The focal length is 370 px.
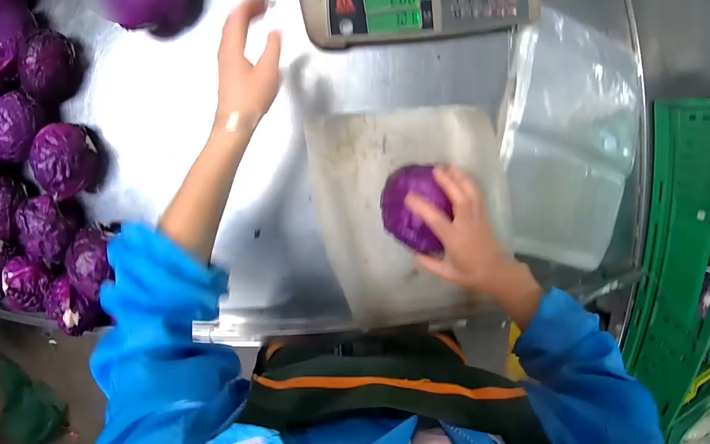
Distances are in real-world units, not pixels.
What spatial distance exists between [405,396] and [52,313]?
0.550 meters

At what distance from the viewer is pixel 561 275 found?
1.849ft

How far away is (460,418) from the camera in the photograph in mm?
239

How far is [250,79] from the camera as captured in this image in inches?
11.27

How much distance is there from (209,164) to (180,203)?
42 millimetres

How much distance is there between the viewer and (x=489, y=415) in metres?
0.241

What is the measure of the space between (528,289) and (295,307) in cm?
33.9

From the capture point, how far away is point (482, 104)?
500 millimetres

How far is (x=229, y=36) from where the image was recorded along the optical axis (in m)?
0.283

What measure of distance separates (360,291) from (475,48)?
0.393 m

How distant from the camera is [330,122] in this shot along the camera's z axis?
47.6cm

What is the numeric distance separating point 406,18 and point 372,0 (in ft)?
0.170

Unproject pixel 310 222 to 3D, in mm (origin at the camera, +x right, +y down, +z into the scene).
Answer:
(-65, 2, 529)

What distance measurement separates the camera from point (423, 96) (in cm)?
48.9

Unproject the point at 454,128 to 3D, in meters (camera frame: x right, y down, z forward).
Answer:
(0.138, -0.127, 0.483)

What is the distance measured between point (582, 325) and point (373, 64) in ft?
1.400

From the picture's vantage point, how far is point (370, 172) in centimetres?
50.2

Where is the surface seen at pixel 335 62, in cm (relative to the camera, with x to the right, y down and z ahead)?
(-2.6, -21.2, 45.9)
